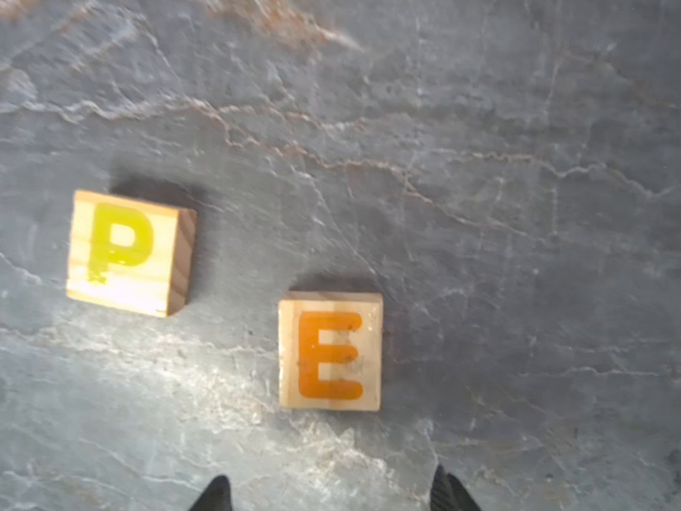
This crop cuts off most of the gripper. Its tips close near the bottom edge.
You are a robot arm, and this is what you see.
After a 1 cm push forward along its pointing axis, is the end effector still shy of the block @ x=328, y=323? Yes or no?
Yes
the move, not forward, that aims the claw at the block @ x=328, y=323? Answer in centimetres. Count right and down as positive.
(0.0, -2.7)
